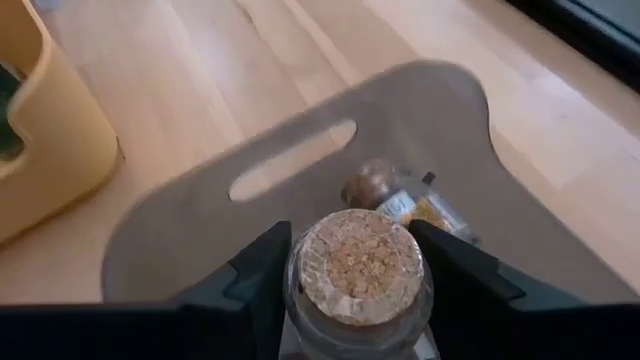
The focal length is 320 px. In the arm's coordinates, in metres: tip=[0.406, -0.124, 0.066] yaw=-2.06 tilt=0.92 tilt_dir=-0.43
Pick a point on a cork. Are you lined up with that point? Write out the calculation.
Cork: at (362, 267)
Going straight down, the gripper lands at: (347, 286)
Offset right in the picture ≈ 0.001 m
Offset up in the picture ≈ -0.020 m, ignoring height (the point only appears above the landing spot because of the viewpoint)
Picture right, in the arm's axes = (cos(yaw), sin(yaw)) = (cos(-2.06), sin(-2.06)) = (-0.470, -0.883)
Picture up, in the arm's axes = (-sin(yaw), cos(yaw)) = (0.883, -0.470)
Move = offset right × picture right + offset up × picture up = 0.001 × (-0.470, -0.883) + (-0.020) × (0.883, -0.470) = (-0.018, 0.009) m
Target = tip + move = (0.406, -0.124) + (-0.018, 0.009) = (0.388, -0.115) m
Distance to move = √((-0.018)² + 0.009²) = 0.02012 m
Lined up (within 0.02 m)? 0.02012 ≥ 0.02, so no
